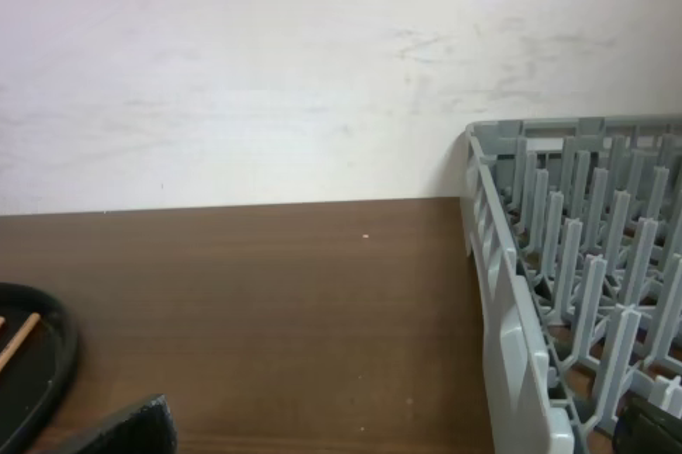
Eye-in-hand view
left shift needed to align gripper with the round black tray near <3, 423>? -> yes
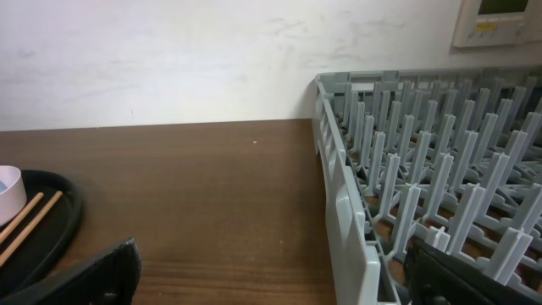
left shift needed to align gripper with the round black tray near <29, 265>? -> yes
